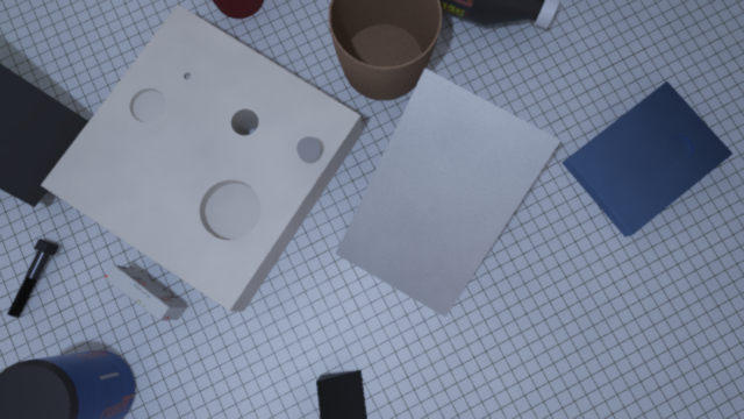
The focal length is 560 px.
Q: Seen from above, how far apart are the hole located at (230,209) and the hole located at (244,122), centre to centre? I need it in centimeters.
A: 8.2 centimeters
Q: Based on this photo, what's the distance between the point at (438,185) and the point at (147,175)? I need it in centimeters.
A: 26.3 centimeters
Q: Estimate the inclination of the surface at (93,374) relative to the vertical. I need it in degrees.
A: 0 deg
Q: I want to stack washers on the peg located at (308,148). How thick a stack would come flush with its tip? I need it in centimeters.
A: 1.3 centimeters
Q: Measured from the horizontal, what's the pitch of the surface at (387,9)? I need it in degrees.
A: 84 deg
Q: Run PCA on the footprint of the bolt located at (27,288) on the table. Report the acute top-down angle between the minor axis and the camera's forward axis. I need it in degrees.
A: 69 deg
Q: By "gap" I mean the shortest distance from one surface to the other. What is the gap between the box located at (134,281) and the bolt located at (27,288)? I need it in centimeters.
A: 7.1 centimeters
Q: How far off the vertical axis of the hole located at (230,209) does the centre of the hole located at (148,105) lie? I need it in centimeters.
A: 12.7 centimeters
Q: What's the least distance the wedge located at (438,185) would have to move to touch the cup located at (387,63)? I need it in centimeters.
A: 1.9 centimeters
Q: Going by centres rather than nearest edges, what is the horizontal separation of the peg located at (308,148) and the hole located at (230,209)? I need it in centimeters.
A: 8.8 centimeters
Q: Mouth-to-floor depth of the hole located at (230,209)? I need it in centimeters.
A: 1.6 centimeters
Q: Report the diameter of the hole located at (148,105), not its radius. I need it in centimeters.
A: 3.4 centimeters
